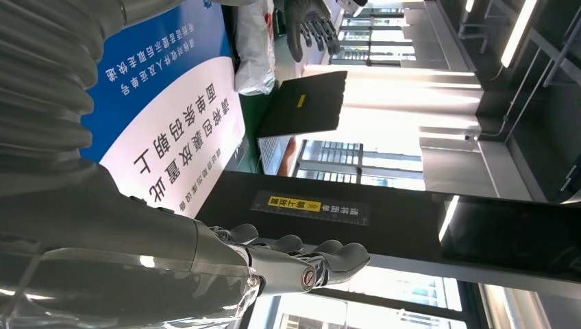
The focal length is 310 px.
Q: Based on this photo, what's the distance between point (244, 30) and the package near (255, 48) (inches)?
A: Estimated: 1.4 inches.
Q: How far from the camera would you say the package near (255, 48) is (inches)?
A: Maybe 22.5 inches.
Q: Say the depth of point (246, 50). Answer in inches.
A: Its depth is about 22.6 inches.
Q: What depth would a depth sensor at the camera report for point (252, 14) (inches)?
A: Point (252, 14) sits about 21.5 inches away.
